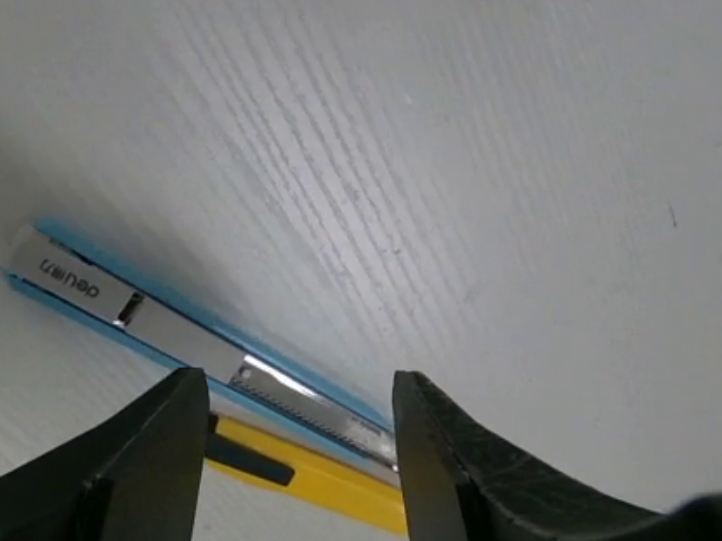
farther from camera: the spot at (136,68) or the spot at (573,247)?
The spot at (573,247)
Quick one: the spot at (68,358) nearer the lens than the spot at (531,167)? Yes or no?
Yes
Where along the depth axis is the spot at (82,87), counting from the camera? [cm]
15.1 centimeters
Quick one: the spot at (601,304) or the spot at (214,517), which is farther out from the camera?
The spot at (601,304)
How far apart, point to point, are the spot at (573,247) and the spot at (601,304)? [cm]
2.9 centimeters
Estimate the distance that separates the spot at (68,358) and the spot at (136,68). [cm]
7.3 centimeters
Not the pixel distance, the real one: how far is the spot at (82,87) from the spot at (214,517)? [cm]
12.7 centimeters
